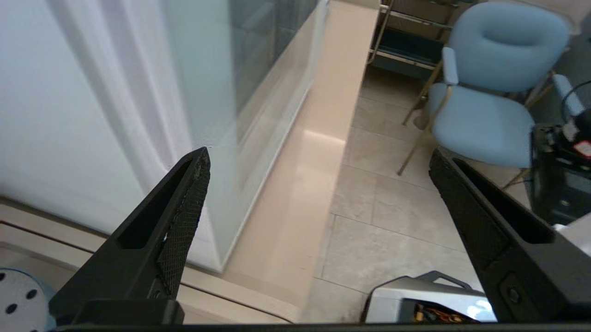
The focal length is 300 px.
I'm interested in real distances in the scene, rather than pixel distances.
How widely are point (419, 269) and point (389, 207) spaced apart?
1.059 feet

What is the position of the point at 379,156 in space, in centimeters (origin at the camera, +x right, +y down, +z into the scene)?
(48.0, -7.0, 173.7)

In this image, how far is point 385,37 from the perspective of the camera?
1.976 m

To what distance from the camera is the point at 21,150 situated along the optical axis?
0.222 meters

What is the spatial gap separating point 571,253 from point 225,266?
32.0cm

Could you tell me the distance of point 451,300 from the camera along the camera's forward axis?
39.69 inches

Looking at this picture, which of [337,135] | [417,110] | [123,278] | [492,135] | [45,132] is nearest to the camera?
[123,278]

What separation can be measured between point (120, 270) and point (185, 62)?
98 millimetres

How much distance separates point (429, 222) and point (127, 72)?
1608 millimetres

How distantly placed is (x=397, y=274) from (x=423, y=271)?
0.129 m

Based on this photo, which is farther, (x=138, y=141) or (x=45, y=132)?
(x=45, y=132)

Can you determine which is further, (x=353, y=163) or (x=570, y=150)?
(x=353, y=163)

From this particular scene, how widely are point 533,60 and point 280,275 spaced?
5.681 feet

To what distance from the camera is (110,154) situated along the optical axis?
18.2 centimetres

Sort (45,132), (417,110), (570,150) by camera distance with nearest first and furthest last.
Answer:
(45,132) → (570,150) → (417,110)

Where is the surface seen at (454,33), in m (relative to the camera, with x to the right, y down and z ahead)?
(0.755, -0.649, 1.435)

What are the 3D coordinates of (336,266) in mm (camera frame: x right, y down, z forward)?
(170, 420, 1286)

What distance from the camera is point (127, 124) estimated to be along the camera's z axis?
0.155 meters

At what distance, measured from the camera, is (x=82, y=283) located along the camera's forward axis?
0.222 ft

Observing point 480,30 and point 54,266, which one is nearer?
point 54,266

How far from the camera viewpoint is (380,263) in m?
1.329

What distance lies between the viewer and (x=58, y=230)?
32.8cm

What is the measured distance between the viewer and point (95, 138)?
173 millimetres
